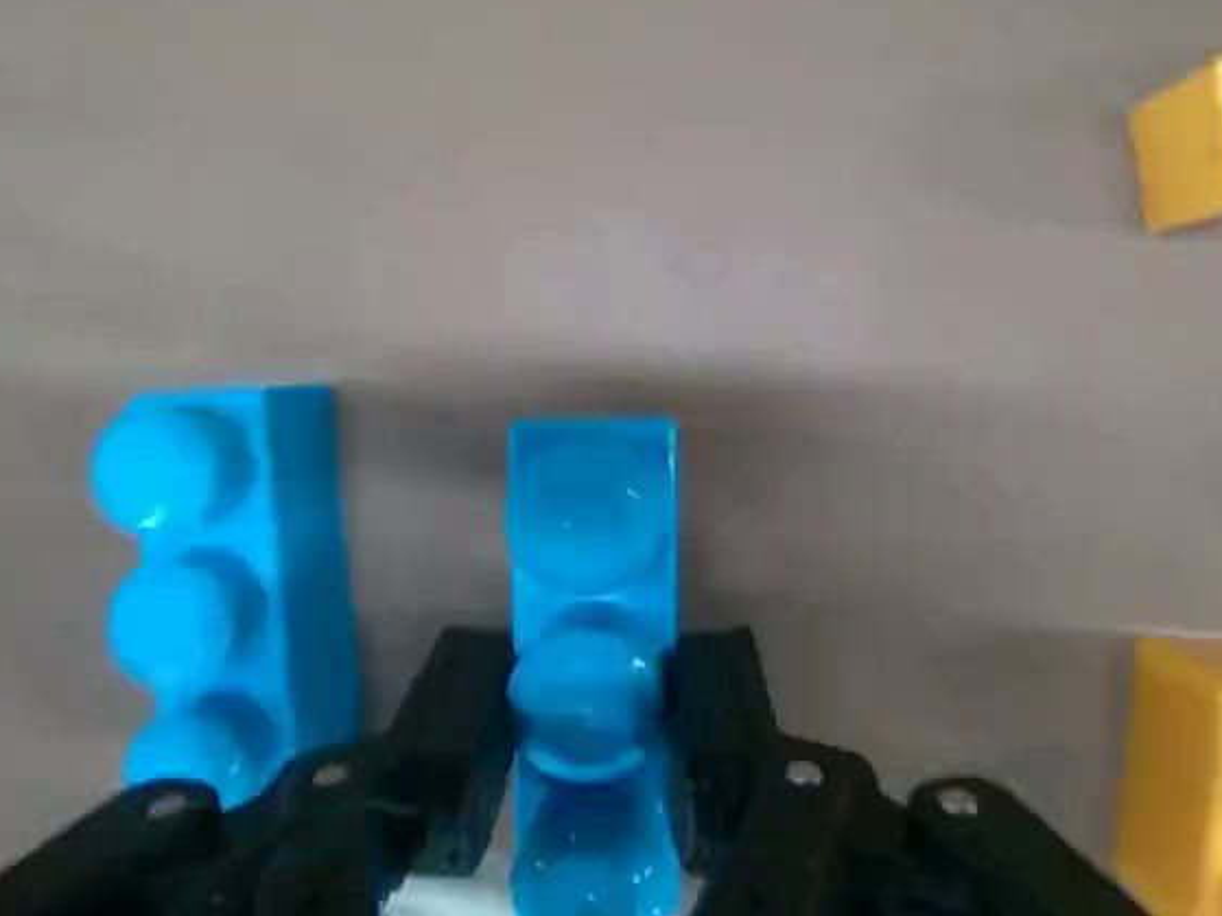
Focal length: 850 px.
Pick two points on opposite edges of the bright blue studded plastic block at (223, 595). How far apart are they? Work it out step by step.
True size ≈ 5.7 cm
Opposite edges: (111, 605), (348, 586)
Apparent size = √((348 − 111)² + (605 − 586)²) = 238 px
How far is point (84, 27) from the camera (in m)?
0.220
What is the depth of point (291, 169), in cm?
22.0
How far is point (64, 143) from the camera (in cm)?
22.2
